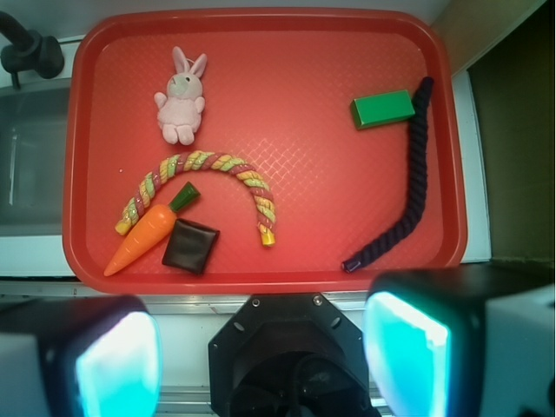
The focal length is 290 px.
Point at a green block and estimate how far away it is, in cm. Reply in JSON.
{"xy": [382, 109], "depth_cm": 29.6}
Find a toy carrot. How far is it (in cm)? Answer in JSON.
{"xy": [146, 233], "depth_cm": 27.7}
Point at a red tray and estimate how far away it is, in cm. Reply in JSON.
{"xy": [261, 26], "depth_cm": 31.6}
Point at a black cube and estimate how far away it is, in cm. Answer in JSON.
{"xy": [190, 246], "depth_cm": 27.6}
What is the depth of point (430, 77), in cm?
30.2
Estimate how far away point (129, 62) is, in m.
0.315
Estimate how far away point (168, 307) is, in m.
0.292
